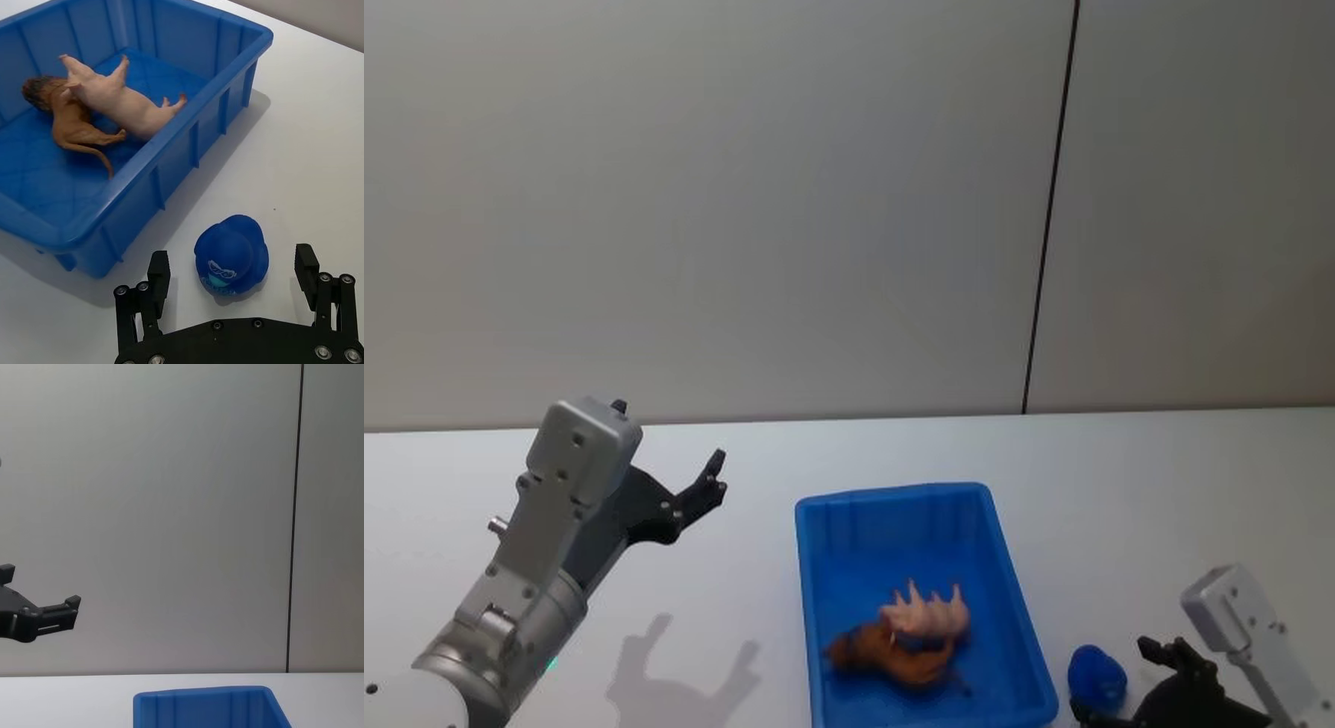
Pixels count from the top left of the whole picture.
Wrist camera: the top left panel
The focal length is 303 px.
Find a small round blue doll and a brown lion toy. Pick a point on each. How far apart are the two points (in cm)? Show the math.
Small round blue doll: at (231, 254), depth ~ 16.9 cm
Brown lion toy: at (67, 120), depth ~ 22.2 cm
Offset in the image plane ~ 14.8 cm
Depth offset = 22.2 - 16.9 = 5.3 cm
Total distance = sqrt(offset in the image plane**2 + depth offset**2) = sqrt(14.8**2 + 5.3**2) = 15.7 cm
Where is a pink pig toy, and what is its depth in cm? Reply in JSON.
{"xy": [125, 95], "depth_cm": 22.4}
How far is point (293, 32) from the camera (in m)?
0.406
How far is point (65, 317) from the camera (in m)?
0.174
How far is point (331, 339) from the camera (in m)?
0.105
